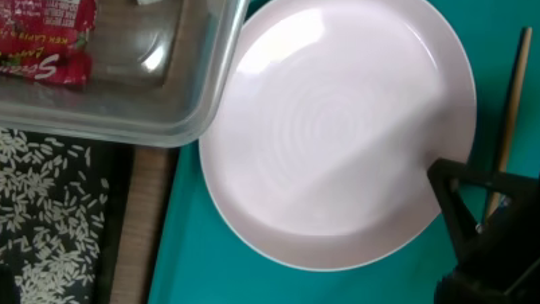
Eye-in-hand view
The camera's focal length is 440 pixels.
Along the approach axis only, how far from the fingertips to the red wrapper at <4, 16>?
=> 159 mm.
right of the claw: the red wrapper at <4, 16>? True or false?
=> false
